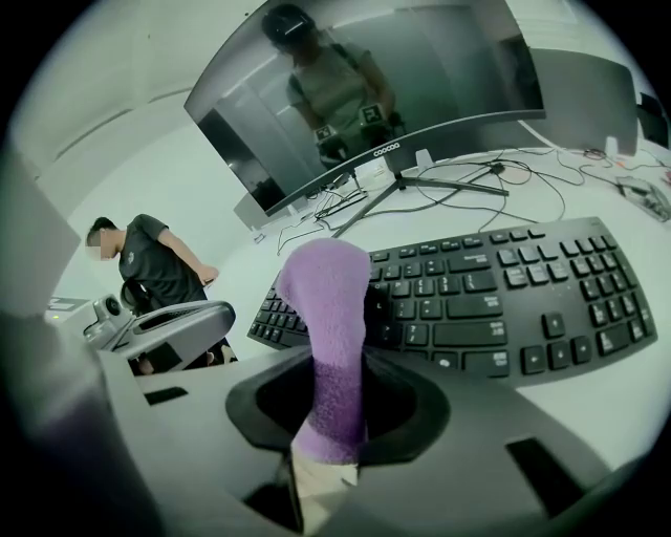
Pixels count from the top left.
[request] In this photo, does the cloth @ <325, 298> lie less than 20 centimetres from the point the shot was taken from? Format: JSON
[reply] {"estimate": true}
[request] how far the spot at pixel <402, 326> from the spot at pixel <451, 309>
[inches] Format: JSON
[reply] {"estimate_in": 1.5}
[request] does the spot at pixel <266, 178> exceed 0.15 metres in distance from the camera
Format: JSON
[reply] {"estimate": true}
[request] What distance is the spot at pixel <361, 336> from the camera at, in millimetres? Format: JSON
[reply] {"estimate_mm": 94}
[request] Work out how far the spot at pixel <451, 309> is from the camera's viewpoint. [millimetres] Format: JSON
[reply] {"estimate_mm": 95}
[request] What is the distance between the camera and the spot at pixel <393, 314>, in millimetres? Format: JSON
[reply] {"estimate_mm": 119}
